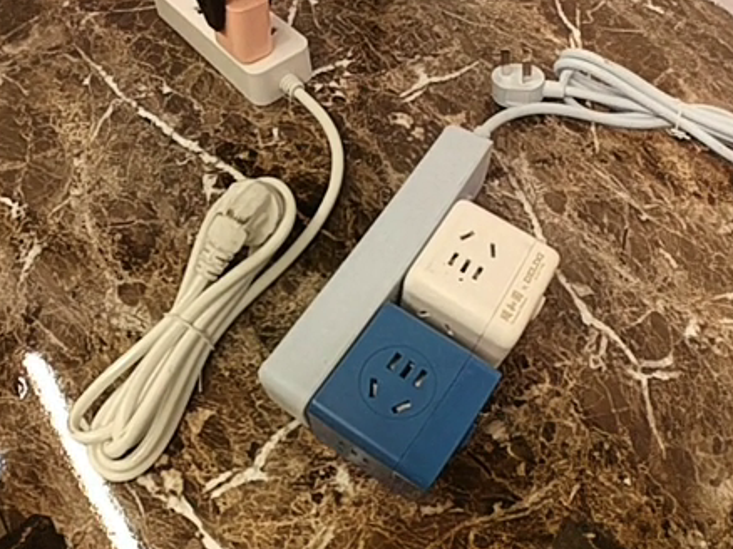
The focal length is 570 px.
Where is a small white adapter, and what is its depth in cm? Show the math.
Location: (477, 283)
Endpoints: (428, 245), (536, 316)
Apparent size = √((536 - 428)² + (316 - 245)²) = 129 px
True size ≈ 5.8 cm
Depth = focal length · true size / apparent size = 570 · 5.8 / 129 = 25.6 cm
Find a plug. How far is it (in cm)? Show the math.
Location: (399, 407)
Endpoints: (344, 360), (463, 444)
Apparent size = √((463 - 344)² + (444 - 360)²) = 146 px
True size ≈ 5.9 cm
Depth = focal length · true size / apparent size = 570 · 5.9 / 146 = 23.0 cm
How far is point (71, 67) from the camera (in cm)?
41.5
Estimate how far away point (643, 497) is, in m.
0.244
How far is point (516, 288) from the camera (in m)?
0.241
